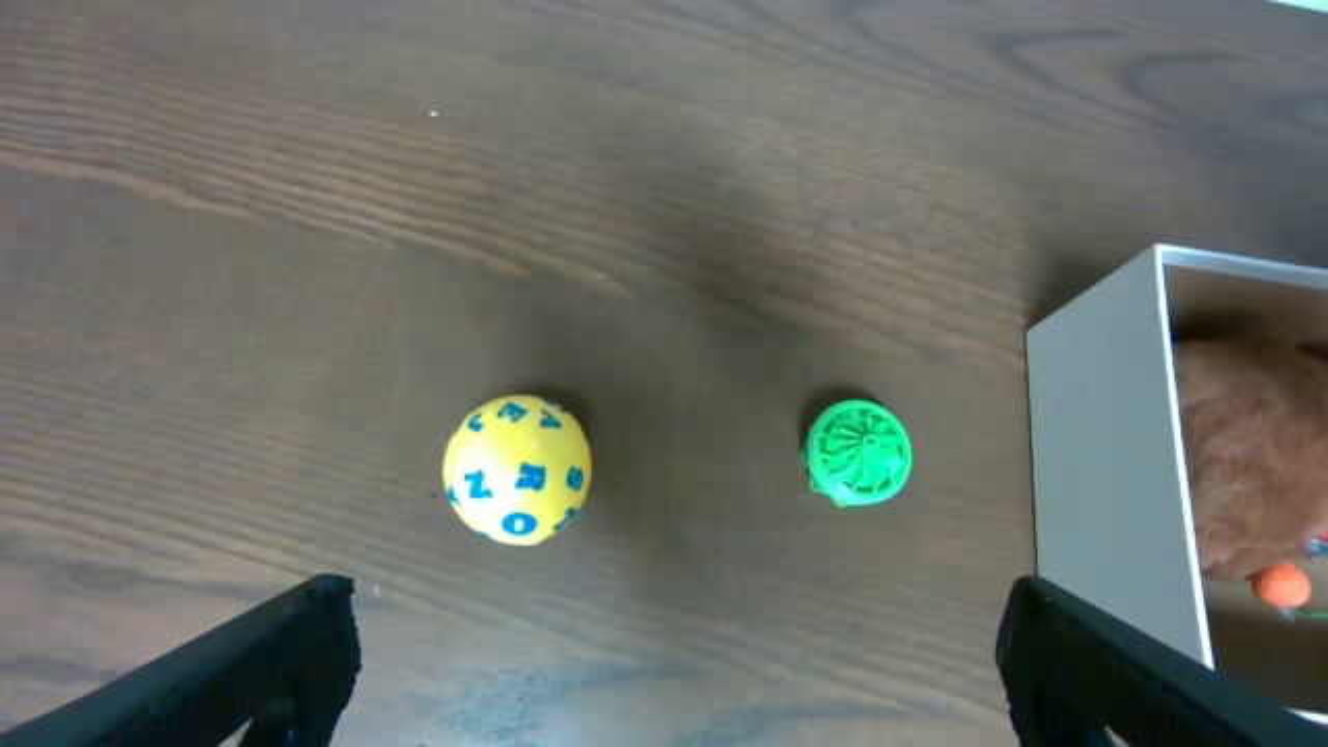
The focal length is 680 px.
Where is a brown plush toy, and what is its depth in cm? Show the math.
Position in the image: (1252, 382)
Endpoints: (1249, 338), (1262, 570)
Size in pixels = sqrt((1262 - 1249)^2 + (570 - 338)^2) = 232 px
Real size: about 11.0 cm
Distance = focal length * real size / size in pixels = 680 * 11.0 / 232 = 32.2 cm
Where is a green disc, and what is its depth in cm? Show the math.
Position in the image: (855, 449)
Endpoints: (804, 453), (909, 453)
Size in pixels = 909 - 804 = 105 px
Real size: about 5.1 cm
Distance = focal length * real size / size in pixels = 680 * 5.1 / 105 = 33.0 cm
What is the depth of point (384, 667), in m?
0.305
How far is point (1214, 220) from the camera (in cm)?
42.9
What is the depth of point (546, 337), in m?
0.365
